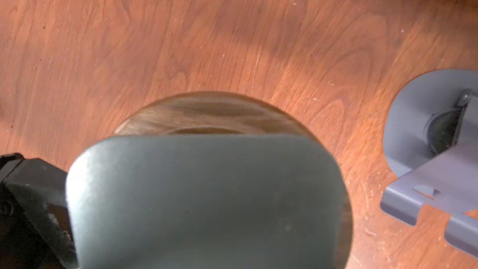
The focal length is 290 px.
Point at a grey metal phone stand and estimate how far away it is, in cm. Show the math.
Location: (206, 237)
Endpoints: (77, 257), (332, 257)
Span in pixels = 332 − 77 = 255 px
Real span ≈ 6.6 cm
Depth = focal length × real span / span in pixels = 290 × 6.6 / 255 = 7.5 cm
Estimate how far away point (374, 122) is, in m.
0.22
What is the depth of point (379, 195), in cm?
21.9
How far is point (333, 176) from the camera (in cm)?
6.9
